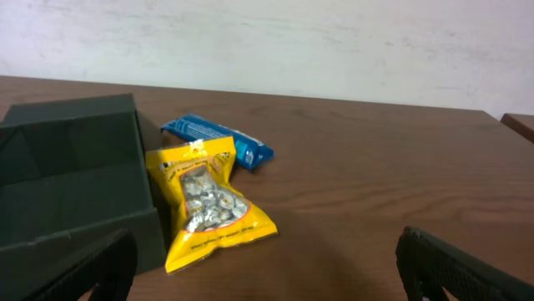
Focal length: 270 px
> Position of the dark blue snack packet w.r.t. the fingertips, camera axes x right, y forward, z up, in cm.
(-10.8, 31.0, 6.6)
